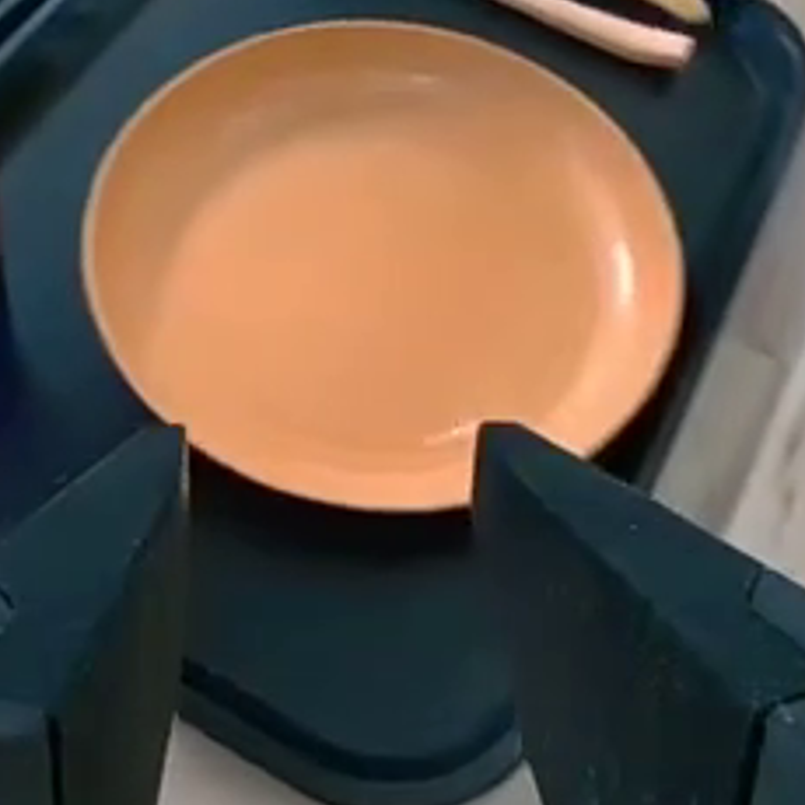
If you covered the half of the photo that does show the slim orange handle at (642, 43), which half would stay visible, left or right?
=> left
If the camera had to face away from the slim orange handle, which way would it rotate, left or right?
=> left
